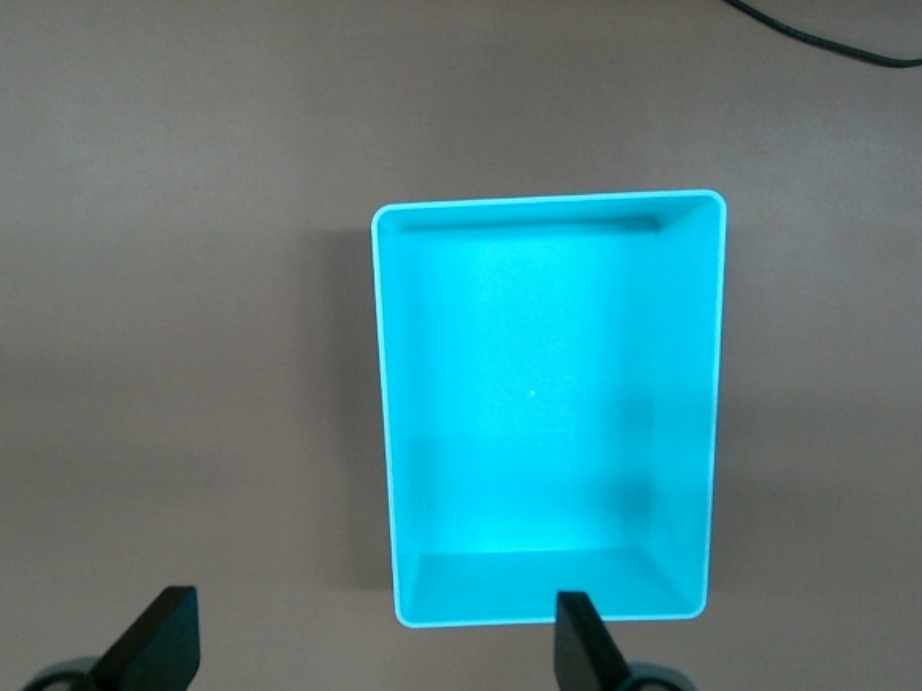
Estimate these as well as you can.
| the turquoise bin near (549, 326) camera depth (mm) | 530 |
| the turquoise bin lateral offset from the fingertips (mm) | right: 125 |
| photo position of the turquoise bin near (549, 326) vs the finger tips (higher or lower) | higher |
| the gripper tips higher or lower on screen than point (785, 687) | higher |
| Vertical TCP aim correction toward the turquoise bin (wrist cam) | up |
